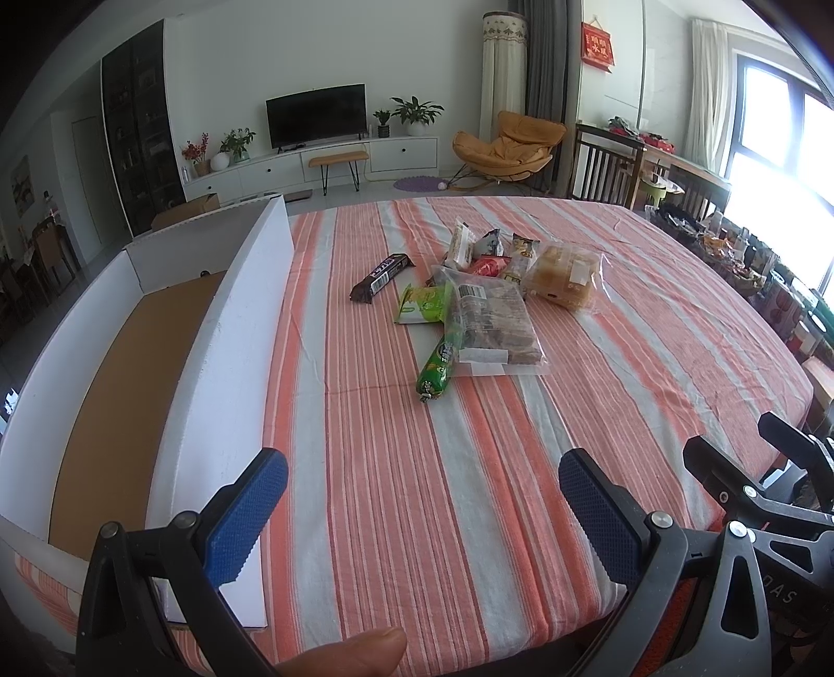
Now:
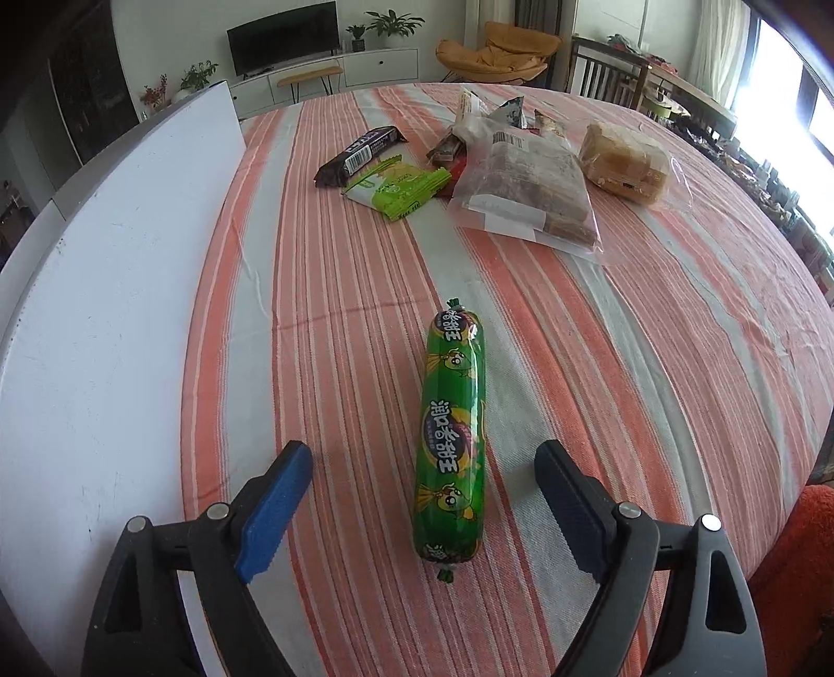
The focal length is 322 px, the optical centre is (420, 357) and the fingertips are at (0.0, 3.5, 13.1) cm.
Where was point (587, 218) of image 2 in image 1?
[533, 343]
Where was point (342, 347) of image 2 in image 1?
[366, 407]
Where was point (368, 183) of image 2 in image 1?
[385, 300]
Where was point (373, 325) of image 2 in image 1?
[384, 396]
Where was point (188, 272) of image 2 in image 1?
[265, 348]
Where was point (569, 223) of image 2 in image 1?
[523, 352]
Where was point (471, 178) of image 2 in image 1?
[454, 330]
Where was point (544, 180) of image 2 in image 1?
[502, 323]
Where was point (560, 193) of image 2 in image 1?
[514, 330]
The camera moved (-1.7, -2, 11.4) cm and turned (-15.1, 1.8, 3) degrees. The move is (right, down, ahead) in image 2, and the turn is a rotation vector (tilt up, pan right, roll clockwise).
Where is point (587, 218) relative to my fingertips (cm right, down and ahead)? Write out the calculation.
Match in image 1: (533, 343)
Lens distortion: too large to triangulate
Estimated depth: about 15.3 cm
Right of the camera: about 9.5 cm
Down from the camera: about -8.0 cm
From the fingertips = (right, down, depth) - fingertips = (9.5, -8.0, 15.3) - (0.0, 3.5, 13.1) = (9.5, -11.5, 2.2) cm
If I closed now, would that point be between the fingertips? no
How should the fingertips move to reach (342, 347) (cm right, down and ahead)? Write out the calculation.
Match in image 1: (366, 407)
Lens distortion: too large to triangulate
Estimated depth: about 14.0 cm
Right of the camera = (x - centre x) * depth / focal length = (342 - 420) * 14.0 / 322 = -3.4 cm
Down from the camera = (y - centre y) * depth / focal length = (347 - 357) * 14.0 / 322 = -0.4 cm
From the fingertips = (right, down, depth) - fingertips = (-3.4, -0.4, 14.0) - (0.0, 3.5, 13.1) = (-3.4, -3.9, 0.9) cm
If I closed now, would that point be between the fingertips? no
